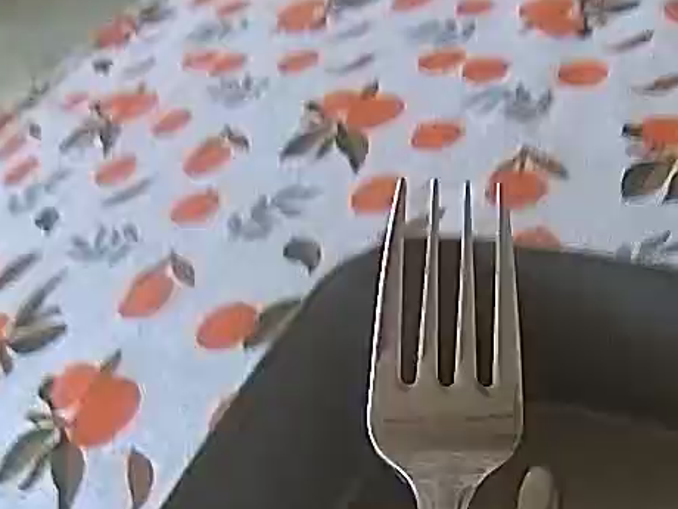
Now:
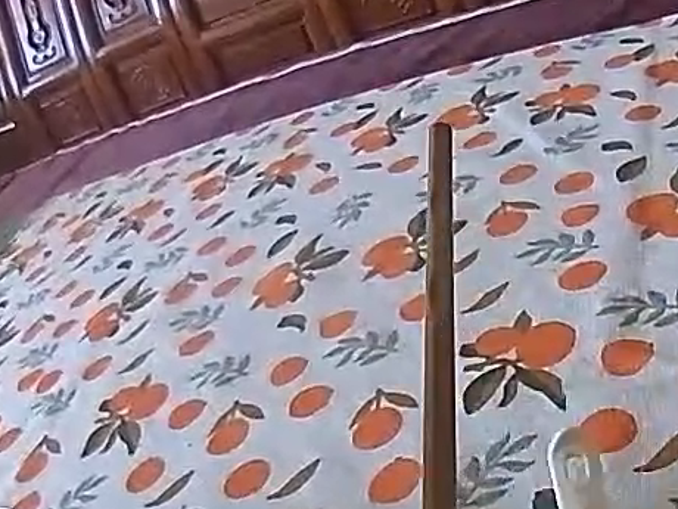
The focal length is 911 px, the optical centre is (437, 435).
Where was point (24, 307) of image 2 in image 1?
out of view
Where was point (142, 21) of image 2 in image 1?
out of view
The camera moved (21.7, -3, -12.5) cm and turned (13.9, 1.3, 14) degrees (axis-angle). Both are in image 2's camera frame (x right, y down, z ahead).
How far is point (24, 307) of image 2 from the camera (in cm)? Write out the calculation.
In image 1: out of view, so can't triangulate
Depth by eye: about 62.7 cm
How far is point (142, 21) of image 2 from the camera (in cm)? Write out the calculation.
In image 1: out of view, so can't triangulate
Depth by eye: about 141.5 cm
